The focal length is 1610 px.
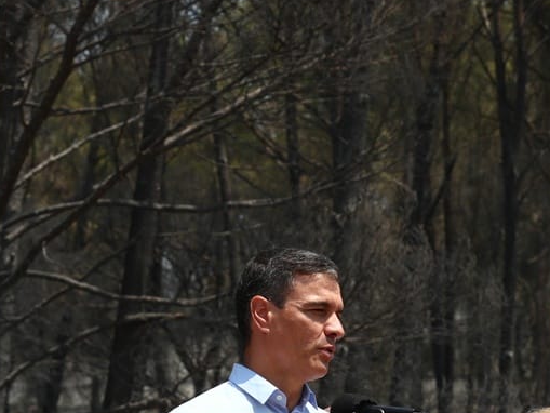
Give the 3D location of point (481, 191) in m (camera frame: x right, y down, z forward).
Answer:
(3.75, -0.26, 29.42)

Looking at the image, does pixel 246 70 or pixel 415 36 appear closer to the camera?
pixel 246 70

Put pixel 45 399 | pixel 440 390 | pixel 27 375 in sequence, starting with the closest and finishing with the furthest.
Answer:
pixel 440 390, pixel 27 375, pixel 45 399

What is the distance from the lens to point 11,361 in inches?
631

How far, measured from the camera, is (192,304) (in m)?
12.1

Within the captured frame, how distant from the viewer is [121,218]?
21.8 m

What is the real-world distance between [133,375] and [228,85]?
130 inches

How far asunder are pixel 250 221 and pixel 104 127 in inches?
239

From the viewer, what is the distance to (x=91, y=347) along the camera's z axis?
16.5 metres

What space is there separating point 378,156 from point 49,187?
10896 millimetres

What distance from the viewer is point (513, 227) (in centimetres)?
1945

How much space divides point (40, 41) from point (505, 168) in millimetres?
8161

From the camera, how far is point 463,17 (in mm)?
19146

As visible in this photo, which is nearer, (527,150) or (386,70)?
(386,70)

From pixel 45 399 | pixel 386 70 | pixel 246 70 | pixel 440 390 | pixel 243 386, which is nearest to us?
pixel 243 386

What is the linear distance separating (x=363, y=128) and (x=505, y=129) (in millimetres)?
4264

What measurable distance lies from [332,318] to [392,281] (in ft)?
27.2

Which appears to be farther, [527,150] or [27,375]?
[527,150]

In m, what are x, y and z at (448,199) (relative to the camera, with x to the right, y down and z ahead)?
(2.69, -0.11, 25.08)

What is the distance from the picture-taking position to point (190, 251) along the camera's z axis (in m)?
13.7

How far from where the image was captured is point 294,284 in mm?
3681

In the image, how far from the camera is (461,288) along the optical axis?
50.6 ft

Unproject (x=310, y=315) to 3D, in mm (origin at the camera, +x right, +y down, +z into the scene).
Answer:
(81, 247, 3671)
